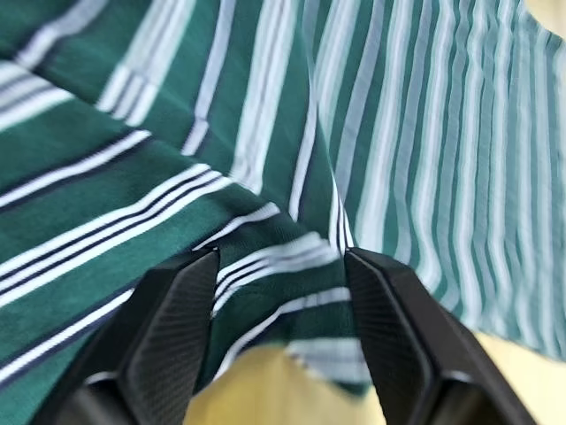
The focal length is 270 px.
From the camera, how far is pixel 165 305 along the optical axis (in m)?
0.062

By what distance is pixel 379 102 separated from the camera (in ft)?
0.515

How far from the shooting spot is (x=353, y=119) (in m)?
0.147

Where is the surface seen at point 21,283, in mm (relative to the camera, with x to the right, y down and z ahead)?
(-79, 16, 81)

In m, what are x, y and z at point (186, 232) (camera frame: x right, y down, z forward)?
(-0.036, 0.001, 0.099)

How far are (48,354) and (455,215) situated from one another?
0.668ft

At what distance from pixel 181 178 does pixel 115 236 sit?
3.0cm

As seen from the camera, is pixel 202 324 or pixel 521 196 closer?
pixel 202 324

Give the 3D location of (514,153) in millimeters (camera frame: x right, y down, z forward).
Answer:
(168, -55, 195)

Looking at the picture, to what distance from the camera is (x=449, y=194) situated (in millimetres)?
169

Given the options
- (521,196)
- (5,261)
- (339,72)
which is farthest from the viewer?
(521,196)

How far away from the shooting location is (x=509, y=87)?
8.14 inches

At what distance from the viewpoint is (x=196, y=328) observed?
7.8 cm

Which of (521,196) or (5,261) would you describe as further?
(521,196)

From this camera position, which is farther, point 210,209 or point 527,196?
point 527,196

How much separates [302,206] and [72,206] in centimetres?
8.0

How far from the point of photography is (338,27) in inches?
5.95

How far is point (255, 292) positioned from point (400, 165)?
112mm

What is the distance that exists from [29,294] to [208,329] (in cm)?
5.5

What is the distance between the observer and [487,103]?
197 mm

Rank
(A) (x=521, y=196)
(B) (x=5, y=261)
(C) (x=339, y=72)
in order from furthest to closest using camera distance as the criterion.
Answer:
(A) (x=521, y=196)
(C) (x=339, y=72)
(B) (x=5, y=261)

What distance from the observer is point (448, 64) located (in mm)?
187

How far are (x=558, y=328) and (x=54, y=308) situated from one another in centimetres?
27.2
